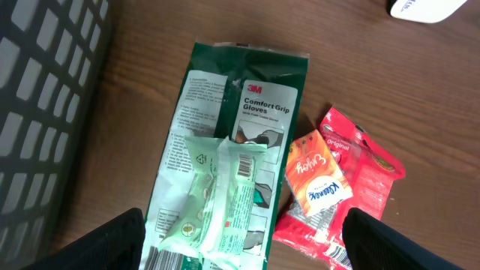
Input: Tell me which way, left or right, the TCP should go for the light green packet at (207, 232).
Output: Left.
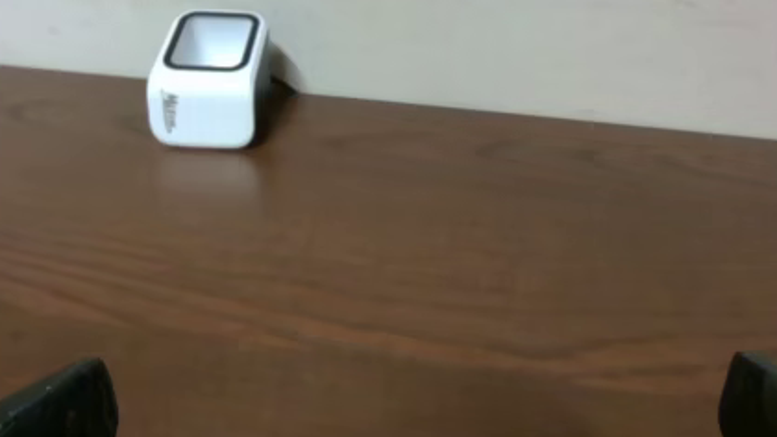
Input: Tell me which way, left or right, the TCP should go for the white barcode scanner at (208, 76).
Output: Left.
